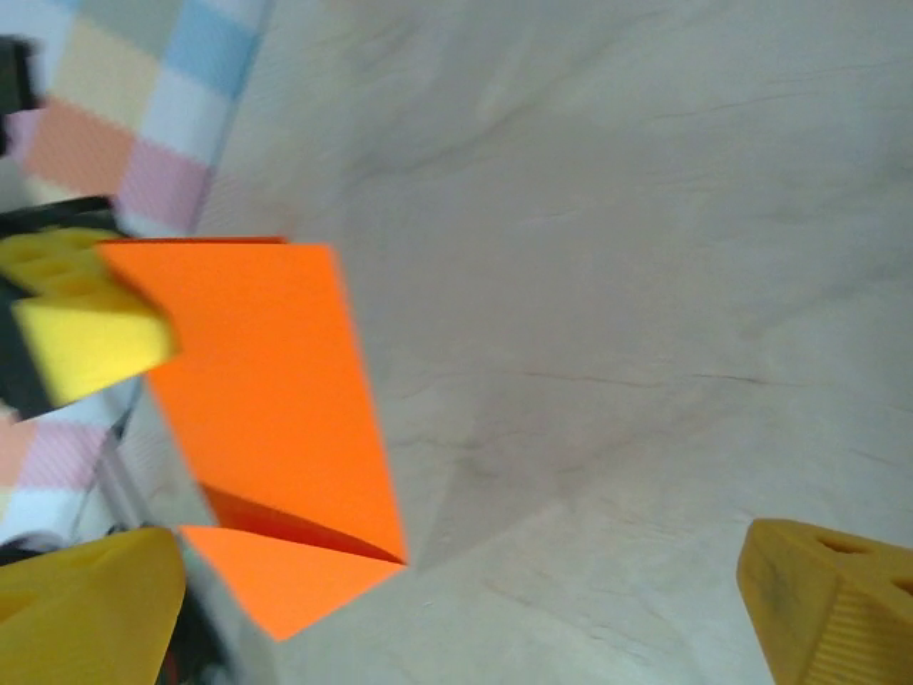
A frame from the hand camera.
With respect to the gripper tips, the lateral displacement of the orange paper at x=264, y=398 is 5.6 centimetres to the left.
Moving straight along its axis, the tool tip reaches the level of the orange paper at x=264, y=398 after 7.1 centimetres.
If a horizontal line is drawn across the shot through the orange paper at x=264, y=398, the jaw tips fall below it.
